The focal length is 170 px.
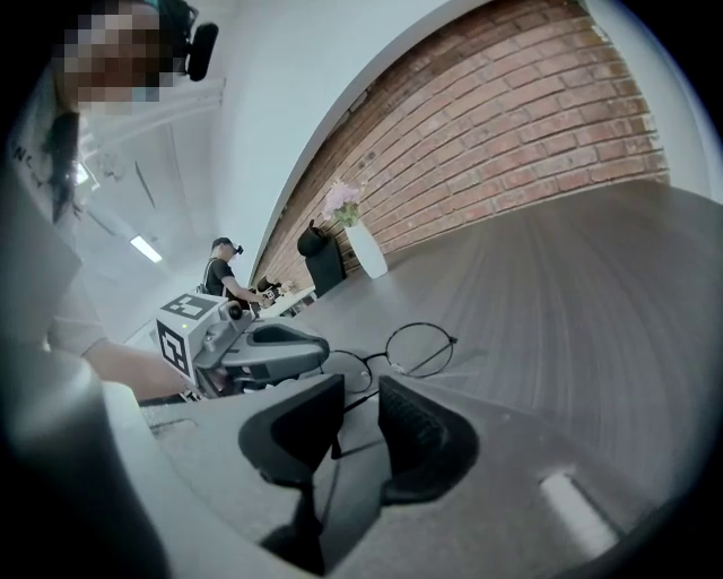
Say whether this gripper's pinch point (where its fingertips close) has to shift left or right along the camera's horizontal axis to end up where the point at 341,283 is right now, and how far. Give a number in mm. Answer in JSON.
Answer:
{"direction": "left", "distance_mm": 96}

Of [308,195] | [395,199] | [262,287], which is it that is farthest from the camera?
[262,287]

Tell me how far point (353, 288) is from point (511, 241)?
47.9 centimetres

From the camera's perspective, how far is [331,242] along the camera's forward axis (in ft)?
3.092

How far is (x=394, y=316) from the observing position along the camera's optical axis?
0.276 m

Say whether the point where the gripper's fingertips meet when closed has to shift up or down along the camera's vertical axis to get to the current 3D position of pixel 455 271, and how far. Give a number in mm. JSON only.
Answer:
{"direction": "up", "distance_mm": 82}

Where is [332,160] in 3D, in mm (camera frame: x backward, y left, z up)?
(-778, 162, 680)

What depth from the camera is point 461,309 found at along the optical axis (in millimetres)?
199

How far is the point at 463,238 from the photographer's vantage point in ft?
1.525

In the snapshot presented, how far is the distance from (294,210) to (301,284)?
86.2 cm

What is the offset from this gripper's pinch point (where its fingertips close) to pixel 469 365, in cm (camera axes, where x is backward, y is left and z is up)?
(-2.0, -9.9, -1.5)

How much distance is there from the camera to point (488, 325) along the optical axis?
0.152 metres

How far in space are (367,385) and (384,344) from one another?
0.209ft

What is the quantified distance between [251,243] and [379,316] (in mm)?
2152

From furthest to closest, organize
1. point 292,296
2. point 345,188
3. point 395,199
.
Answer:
point 292,296, point 395,199, point 345,188

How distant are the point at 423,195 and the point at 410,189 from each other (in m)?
0.059

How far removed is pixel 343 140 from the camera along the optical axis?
0.680 metres

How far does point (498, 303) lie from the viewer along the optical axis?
168 millimetres

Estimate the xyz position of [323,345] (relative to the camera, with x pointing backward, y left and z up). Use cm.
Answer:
(-16.9, 4.1, -6.0)

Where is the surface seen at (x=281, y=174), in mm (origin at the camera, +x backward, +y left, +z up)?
(-881, 501, 696)

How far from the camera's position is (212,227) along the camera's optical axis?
3185mm

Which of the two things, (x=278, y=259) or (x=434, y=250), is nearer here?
(x=434, y=250)

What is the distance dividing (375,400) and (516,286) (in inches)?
8.36

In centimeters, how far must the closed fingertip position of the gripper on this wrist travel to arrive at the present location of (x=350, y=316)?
27.4

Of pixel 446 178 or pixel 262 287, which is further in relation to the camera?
pixel 262 287

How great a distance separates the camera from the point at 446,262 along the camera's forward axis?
36.2 cm

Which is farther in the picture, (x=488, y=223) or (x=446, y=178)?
(x=446, y=178)
